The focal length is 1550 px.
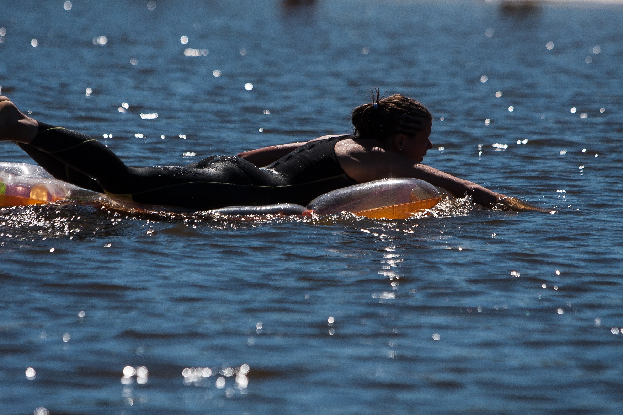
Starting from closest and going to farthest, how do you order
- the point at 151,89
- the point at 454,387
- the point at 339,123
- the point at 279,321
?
the point at 454,387
the point at 279,321
the point at 339,123
the point at 151,89

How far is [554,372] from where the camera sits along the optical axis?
22.2 feet

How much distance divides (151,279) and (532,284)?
86.4 inches

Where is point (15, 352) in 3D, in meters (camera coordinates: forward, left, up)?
(6.84, 1.31, -0.64)

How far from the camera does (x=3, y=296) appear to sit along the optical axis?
8078 millimetres

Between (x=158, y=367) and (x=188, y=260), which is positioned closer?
(x=158, y=367)

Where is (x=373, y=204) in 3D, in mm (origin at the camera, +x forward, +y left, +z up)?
(11477, -461, 20)

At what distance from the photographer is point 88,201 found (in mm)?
11148

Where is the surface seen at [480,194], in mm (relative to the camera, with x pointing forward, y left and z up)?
(12062, -1311, 104)

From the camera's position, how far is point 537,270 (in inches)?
374

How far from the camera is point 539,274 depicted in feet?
30.7

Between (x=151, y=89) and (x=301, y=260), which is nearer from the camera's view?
(x=301, y=260)

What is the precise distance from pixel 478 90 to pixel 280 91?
154 inches

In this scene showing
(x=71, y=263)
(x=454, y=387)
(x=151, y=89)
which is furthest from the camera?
(x=151, y=89)

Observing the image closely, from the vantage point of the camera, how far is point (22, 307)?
783 centimetres

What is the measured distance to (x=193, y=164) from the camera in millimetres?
11594

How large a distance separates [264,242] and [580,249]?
2.11m

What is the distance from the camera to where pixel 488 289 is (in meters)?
8.80

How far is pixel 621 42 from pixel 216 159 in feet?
120

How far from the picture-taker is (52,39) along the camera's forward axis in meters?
38.0

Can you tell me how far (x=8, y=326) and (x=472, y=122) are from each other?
49.3 feet

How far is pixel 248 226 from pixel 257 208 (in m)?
0.36

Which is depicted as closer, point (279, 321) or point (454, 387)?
point (454, 387)
